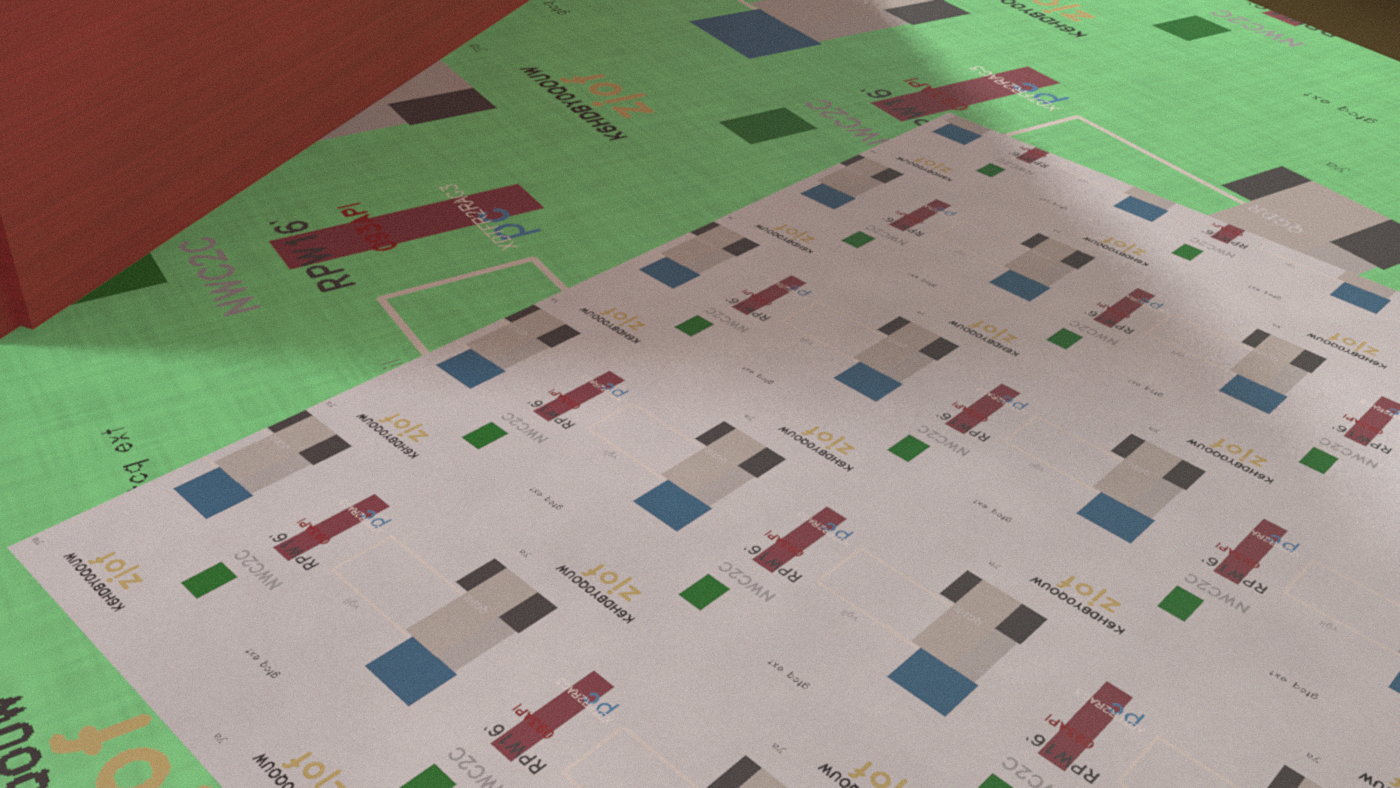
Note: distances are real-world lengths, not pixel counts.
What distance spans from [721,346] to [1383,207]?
21.2 cm

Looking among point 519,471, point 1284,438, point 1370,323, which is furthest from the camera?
point 1370,323

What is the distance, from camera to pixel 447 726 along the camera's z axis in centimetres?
21.7

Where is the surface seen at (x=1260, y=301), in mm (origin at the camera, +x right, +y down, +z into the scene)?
(142, -23, 342)

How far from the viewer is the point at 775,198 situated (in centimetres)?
37.2

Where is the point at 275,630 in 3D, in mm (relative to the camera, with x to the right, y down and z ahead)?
(-73, 41, 232)

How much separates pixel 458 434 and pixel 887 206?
0.493ft

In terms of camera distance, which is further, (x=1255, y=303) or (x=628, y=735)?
(x=1255, y=303)

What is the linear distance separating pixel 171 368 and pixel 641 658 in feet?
0.431

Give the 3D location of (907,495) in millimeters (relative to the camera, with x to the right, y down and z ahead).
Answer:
(42, 20, 271)

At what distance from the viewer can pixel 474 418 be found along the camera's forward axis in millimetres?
284

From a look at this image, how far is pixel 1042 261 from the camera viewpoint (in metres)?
0.352

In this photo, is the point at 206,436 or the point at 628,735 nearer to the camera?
the point at 628,735

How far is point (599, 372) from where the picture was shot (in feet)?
0.984

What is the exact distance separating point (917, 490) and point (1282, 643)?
73mm

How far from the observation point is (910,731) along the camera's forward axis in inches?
8.74

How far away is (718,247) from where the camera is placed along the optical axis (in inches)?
13.70

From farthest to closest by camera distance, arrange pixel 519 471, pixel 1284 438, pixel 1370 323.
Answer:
pixel 1370 323 > pixel 1284 438 > pixel 519 471

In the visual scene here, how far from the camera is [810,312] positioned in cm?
32.5

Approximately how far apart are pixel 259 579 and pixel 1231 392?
214 millimetres

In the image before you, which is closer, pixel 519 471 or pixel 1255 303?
pixel 519 471

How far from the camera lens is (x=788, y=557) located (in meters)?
0.254

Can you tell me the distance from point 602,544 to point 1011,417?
3.88 inches
